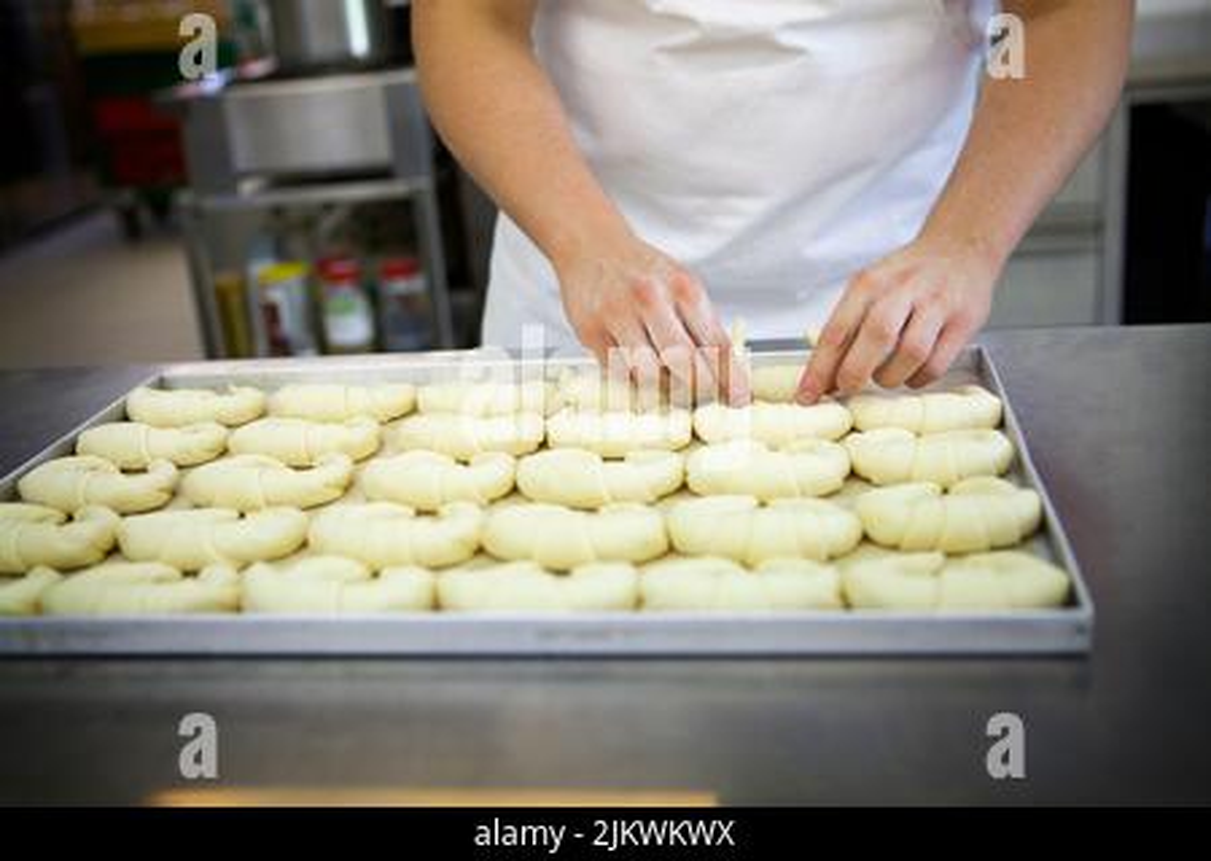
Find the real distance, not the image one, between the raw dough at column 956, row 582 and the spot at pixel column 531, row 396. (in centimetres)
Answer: 41 cm
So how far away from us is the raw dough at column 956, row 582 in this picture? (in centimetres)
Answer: 110 cm
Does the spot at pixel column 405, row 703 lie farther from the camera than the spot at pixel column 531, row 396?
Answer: no
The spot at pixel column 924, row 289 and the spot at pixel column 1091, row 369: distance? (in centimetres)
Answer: 19 cm
